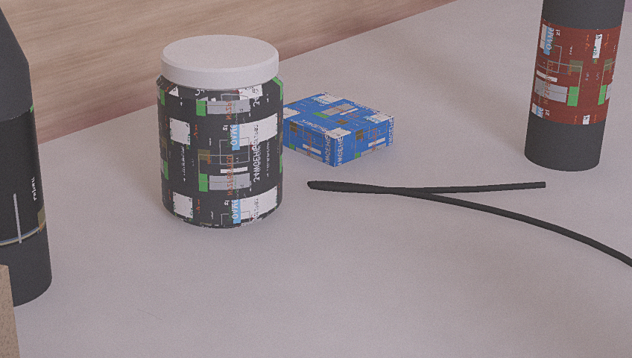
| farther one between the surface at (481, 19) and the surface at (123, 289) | The surface at (481, 19). |
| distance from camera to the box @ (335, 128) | 75.2 cm. |
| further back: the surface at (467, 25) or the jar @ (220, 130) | The surface at (467, 25). |
